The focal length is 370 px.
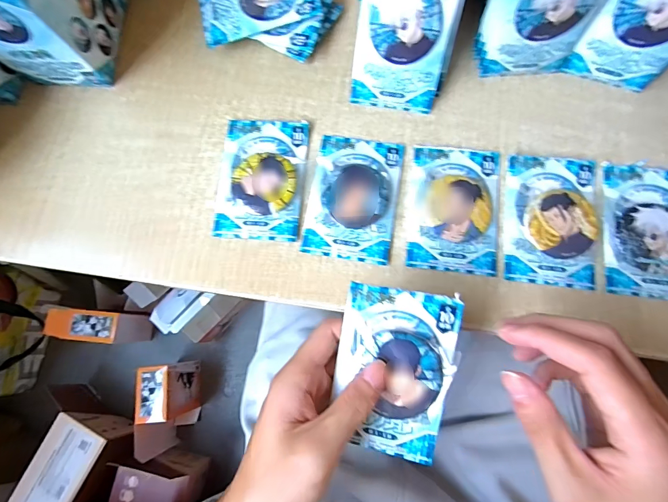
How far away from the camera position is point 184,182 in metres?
0.312

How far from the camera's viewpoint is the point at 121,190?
307 mm

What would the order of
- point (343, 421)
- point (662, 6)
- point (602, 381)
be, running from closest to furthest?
point (602, 381)
point (343, 421)
point (662, 6)

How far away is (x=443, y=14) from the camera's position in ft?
0.893

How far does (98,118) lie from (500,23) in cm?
34.5

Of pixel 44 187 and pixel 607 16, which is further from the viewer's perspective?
pixel 44 187

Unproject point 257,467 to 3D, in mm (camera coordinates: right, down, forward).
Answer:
(-42, 119, 202)

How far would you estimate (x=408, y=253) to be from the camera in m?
0.288

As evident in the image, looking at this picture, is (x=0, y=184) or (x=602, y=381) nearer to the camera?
(x=602, y=381)

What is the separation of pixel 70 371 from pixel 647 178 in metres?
1.295

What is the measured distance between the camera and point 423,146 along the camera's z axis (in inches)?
12.22

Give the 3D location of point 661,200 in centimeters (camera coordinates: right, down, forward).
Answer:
(25.8, -4.0, 28.9)

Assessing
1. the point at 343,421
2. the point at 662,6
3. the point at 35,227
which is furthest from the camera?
the point at 35,227

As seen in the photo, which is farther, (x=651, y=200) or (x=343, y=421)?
(x=651, y=200)

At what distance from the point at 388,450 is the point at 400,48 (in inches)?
11.43

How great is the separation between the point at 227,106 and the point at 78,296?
0.918 metres

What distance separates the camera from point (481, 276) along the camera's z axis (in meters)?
0.284

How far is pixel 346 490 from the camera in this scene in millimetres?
357

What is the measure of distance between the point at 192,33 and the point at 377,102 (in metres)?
0.187

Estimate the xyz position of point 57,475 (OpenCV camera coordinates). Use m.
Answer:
(-0.624, 0.505, 0.827)

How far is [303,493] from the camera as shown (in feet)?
0.638

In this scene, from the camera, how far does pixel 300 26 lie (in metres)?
0.320

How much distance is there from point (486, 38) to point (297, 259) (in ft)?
0.771
